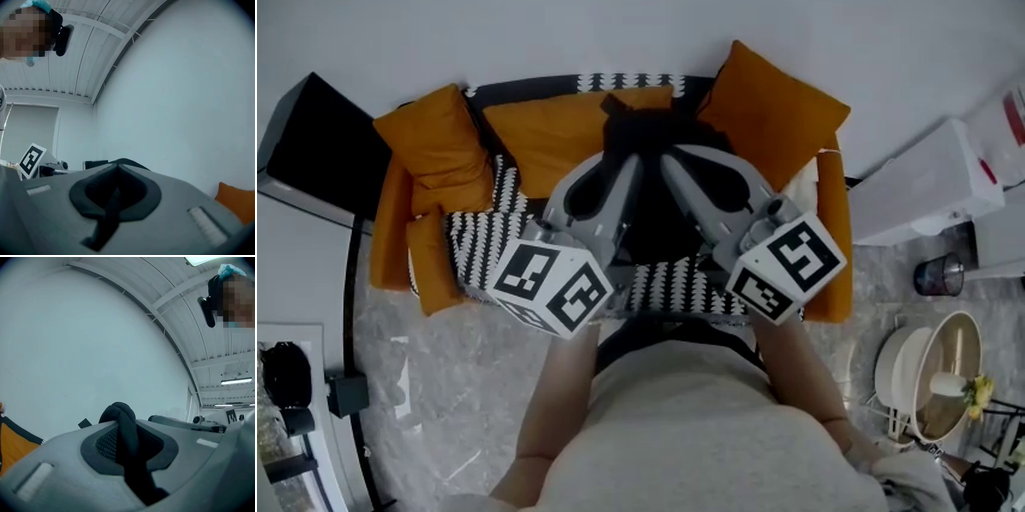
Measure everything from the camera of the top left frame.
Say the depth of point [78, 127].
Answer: 171.3 cm
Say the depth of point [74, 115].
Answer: 174.6 cm
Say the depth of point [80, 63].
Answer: 110.6 cm
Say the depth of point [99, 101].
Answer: 191.9 cm
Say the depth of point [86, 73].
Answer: 138.1 cm
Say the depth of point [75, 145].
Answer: 152.9 cm
